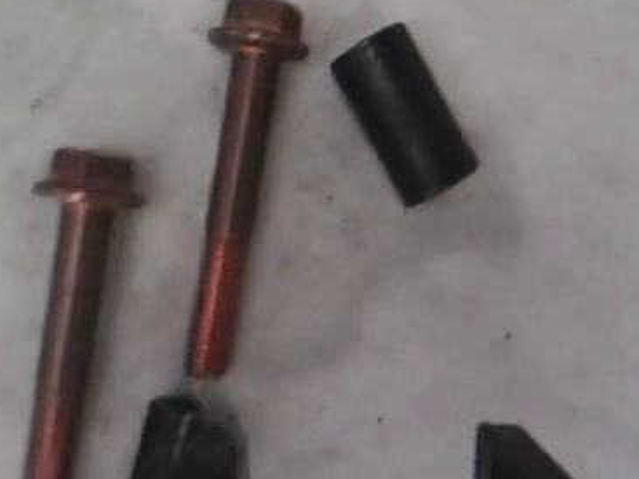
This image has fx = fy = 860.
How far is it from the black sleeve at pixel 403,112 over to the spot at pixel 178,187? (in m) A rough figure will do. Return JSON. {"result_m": 0.05}
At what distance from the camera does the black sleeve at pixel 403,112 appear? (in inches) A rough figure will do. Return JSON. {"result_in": 7}
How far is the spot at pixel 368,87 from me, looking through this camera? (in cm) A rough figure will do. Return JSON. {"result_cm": 17}
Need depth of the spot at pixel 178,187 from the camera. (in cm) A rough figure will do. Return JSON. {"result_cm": 17}
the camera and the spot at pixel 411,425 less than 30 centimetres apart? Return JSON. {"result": true}
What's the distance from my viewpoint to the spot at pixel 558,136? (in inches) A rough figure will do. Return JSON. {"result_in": 7}
